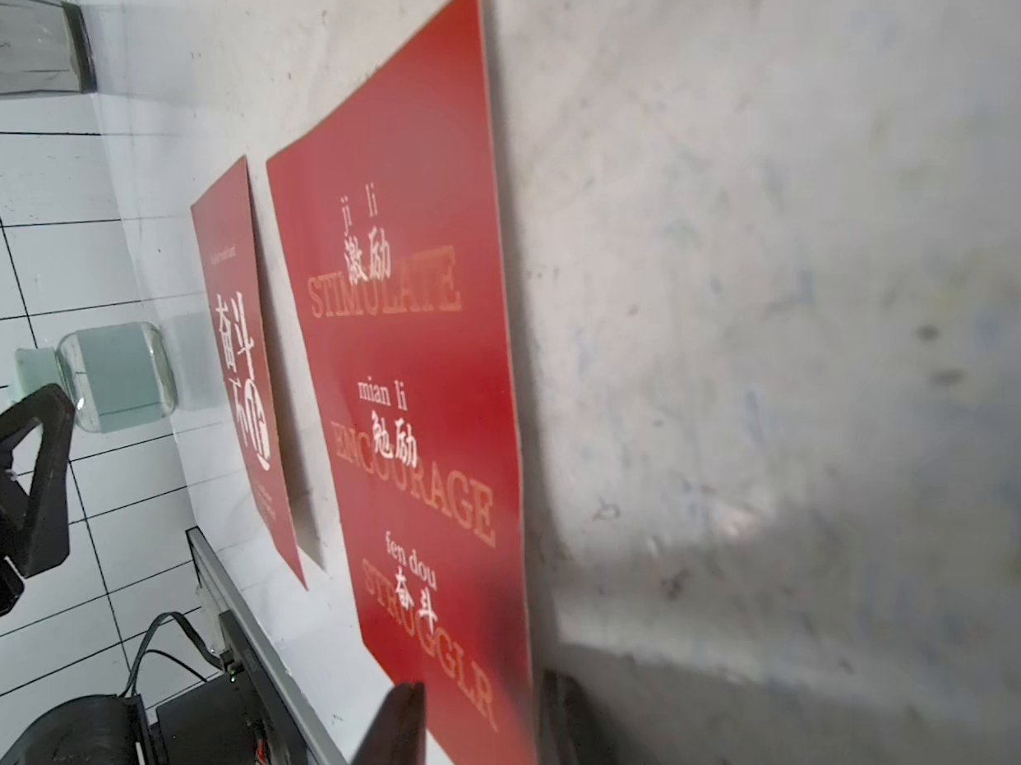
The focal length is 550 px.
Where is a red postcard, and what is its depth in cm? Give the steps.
Position in the image: (224, 223)
Endpoints: (218, 179), (265, 523)
Apparent size = sqrt((265 - 218)^2 + (523 - 179)^2) = 347 px
Actual size: about 13.5 cm
Distance = focal length * actual size / apparent size = 550 * 13.5 / 347 = 21.4 cm
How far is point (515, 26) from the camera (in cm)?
7.2
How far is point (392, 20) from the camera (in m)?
0.093
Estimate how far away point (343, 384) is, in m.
0.144
